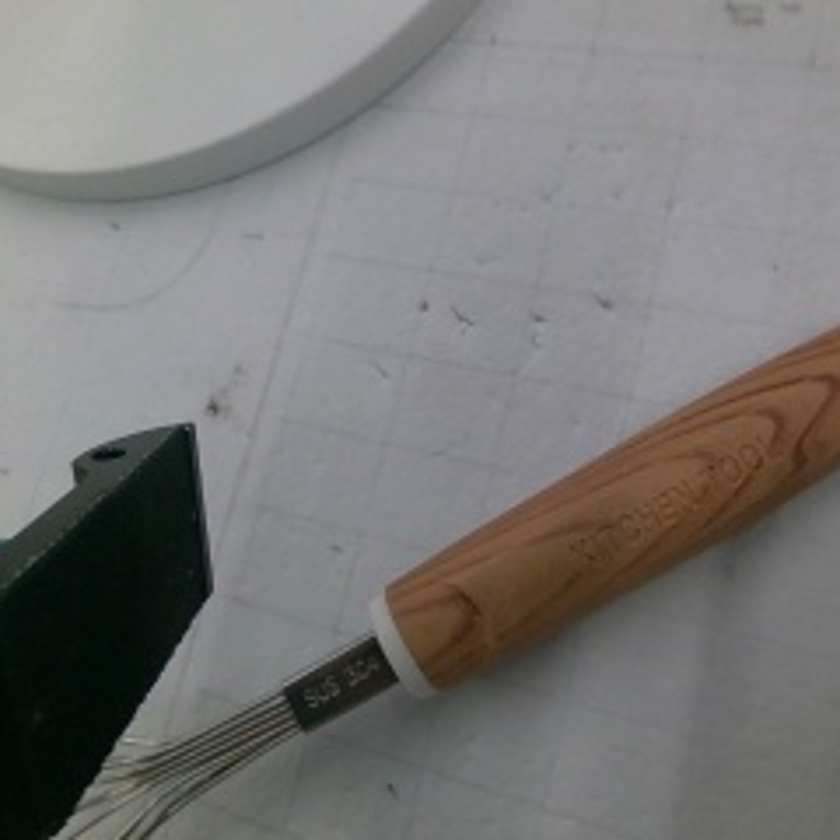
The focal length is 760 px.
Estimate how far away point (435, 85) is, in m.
0.179
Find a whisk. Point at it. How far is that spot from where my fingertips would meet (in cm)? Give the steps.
Where the fingertips would meet: at (530, 470), depth ~ 11.4 cm
Whisk: at (670, 495), depth ~ 12.8 cm
Ahead = object depth - fingertip depth = 12.8 - 11.4 = 1.4 cm
Right of the fingertips ~ 2.5 cm
Down from the fingertips ~ 0.5 cm
Total distance = sqrt(ahead**2 + right**2 + down**2) = sqrt(1.4**2 + 2.5**2 + 0.5**2) = 2.9 cm
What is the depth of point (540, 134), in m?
0.171
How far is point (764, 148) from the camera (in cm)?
15.9
